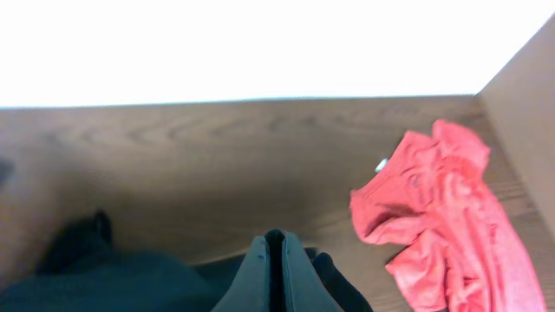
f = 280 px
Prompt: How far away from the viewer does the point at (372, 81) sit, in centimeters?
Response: 68.1 centimeters

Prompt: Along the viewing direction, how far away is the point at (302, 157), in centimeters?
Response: 63.9 centimeters

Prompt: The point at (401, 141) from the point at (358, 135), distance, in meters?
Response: 0.099 meters

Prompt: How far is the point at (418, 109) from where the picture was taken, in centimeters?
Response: 70.8 centimeters

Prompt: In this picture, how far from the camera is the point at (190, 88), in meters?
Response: 0.678 meters

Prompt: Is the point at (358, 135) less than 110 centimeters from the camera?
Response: yes

